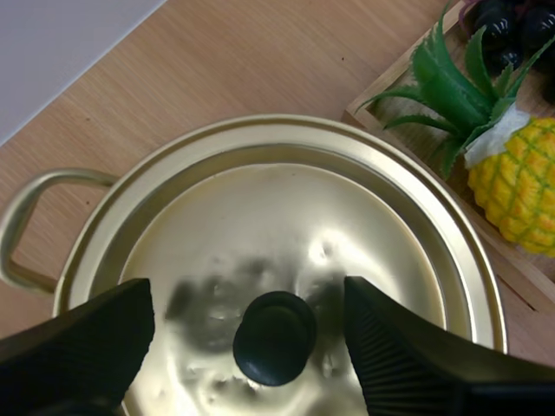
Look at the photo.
What is the depth value of point 142,51? It's 22.7 centimetres away.
What is the depth value of point 212,26? It's 22.8 centimetres away.
What is the depth value of the lid located at 261,225? It's 13.5 centimetres away.
What is the depth value of point 31,252? It's 20.9 centimetres away.
What is the depth value of point 503,178? It's 15.2 centimetres away.
What is the depth value of point 512,208? It's 15.4 centimetres away.
I'd like the distance from the camera to point 250,212. The depth is 13.7 centimetres.
